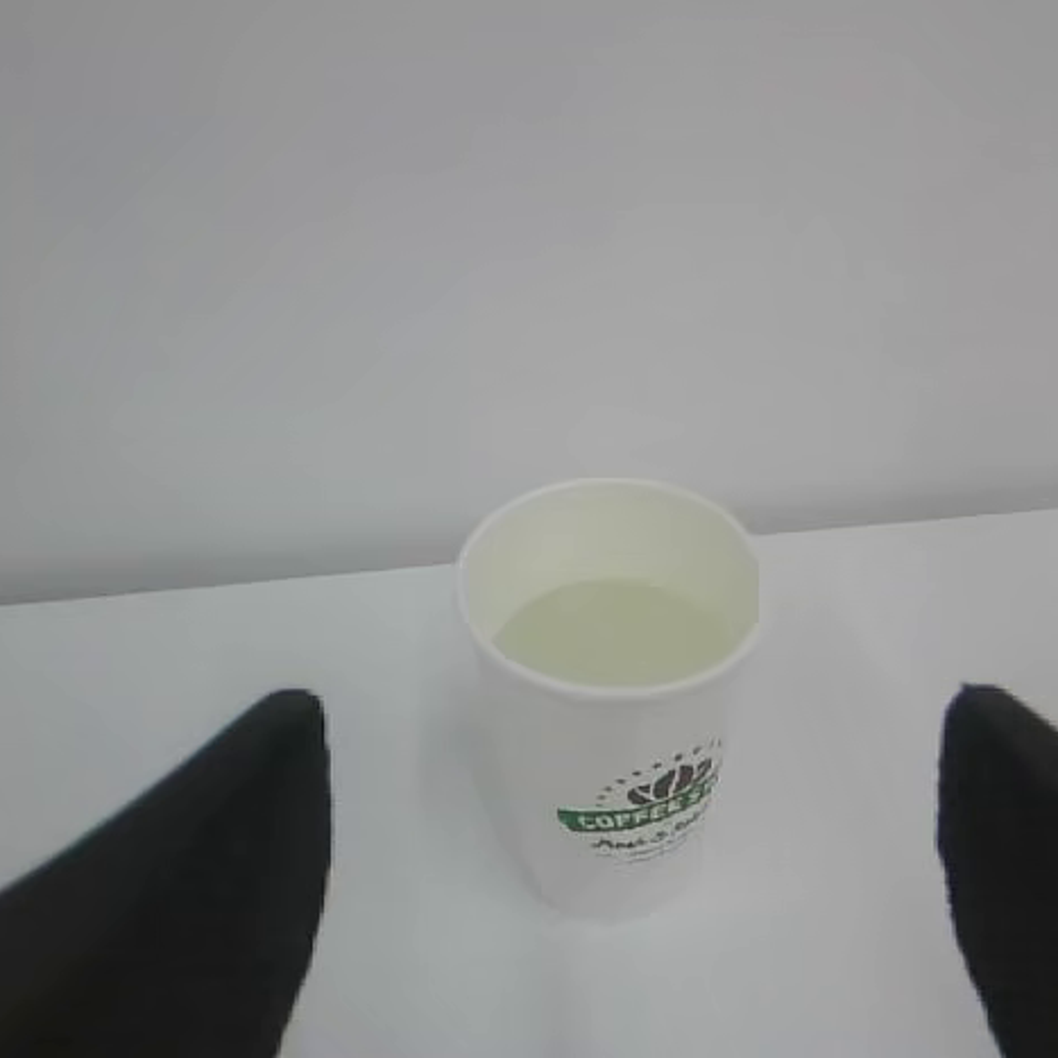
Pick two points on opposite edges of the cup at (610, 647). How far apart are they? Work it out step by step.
Real size: about 13.3 cm
Edges: (602, 482), (624, 916)
Size in pixels = sqrt((624 - 602)^2 + (916 - 482)^2) = 435 px
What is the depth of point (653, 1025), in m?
0.317
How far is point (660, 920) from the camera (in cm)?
34.4
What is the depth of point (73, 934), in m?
0.075
